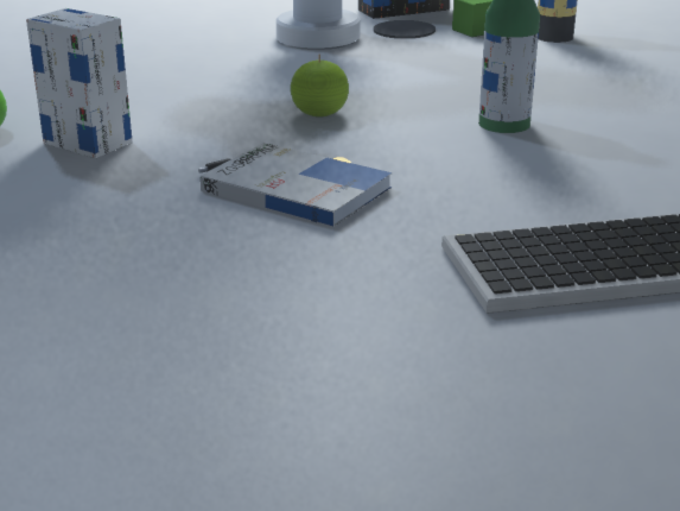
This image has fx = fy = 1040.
**Estimate the camera's range to the cube @ (470, 14).**
Somewhere near 1.66 m.

**Estimate the camera's range to the bottle @ (509, 56).**
Somewhere near 1.24 m.

**Estimate the camera's range to the box @ (81, 81).**
Somewhere near 1.18 m.

**Estimate the camera's range to the coaster @ (404, 29).**
Somewhere near 1.70 m.

**Estimate the camera's range to the spot at (495, 171).**
Somewhere near 1.18 m.

**Estimate the camera's range to the spot at (216, 163).**
Somewhere near 1.17 m.

**How far does the spot at (550, 37) sit from the bottle @ (509, 56)?**
Somewhere around 0.43 m.

